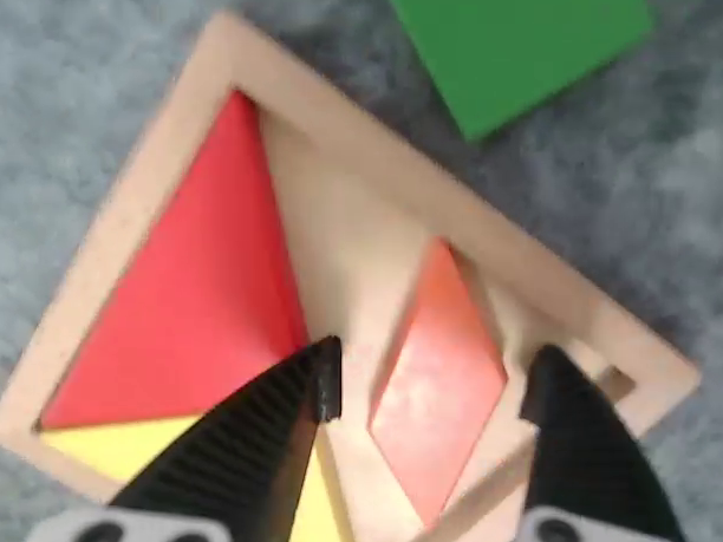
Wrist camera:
Looking through the camera, the green square at x=516, y=39 is about 93 millimetres away.
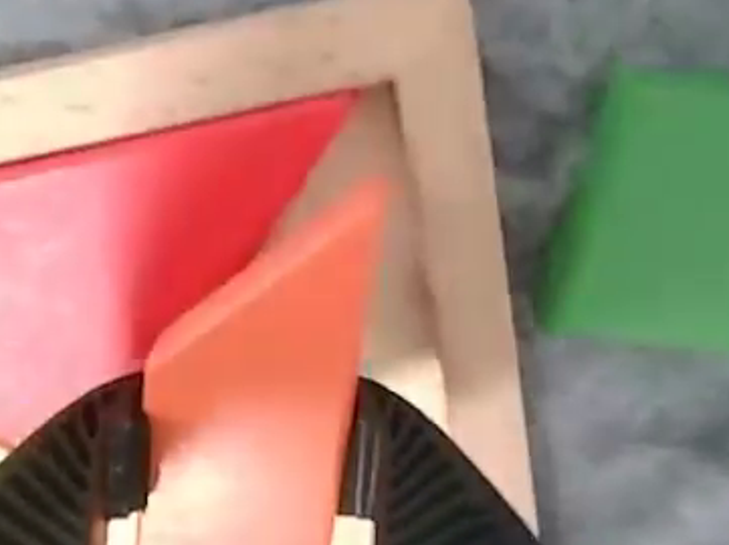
Looking through the camera, the red triangle at x=11, y=281 is about 121 millimetres away.
